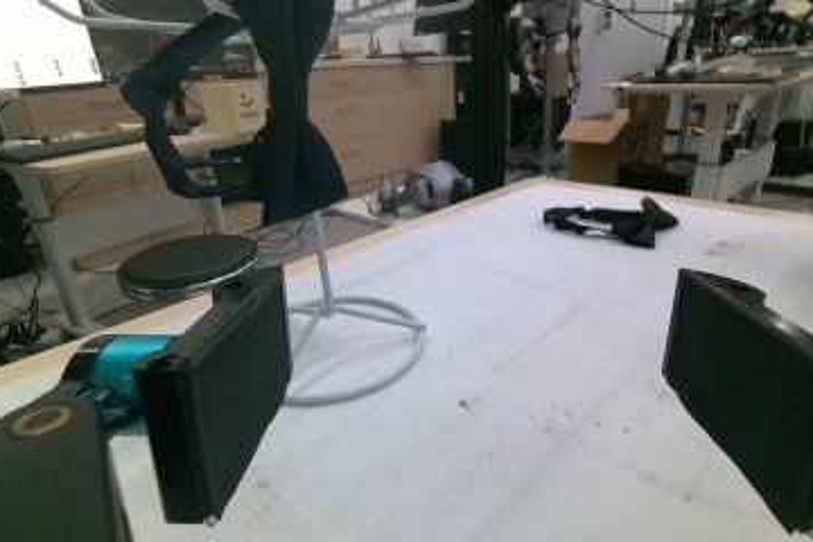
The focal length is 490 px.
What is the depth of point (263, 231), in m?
2.649
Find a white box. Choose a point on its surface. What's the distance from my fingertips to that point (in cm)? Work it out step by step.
Where the fingertips would meet: at (471, 302), depth ≈ 11.4 cm
White box: at (233, 100), depth ≈ 147.5 cm
Ahead = object depth - fingertip depth = 147.5 - 11.4 = 136.1 cm
Right of the fingertips ≈ -60.1 cm
Down from the fingertips ≈ -52.1 cm
Straight-line distance = √(ahead² + right² + down²) = √(136.1² + (-60.1)² + (-52.1)²) = 157.6 cm
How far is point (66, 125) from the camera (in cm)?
201.0
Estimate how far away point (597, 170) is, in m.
2.295
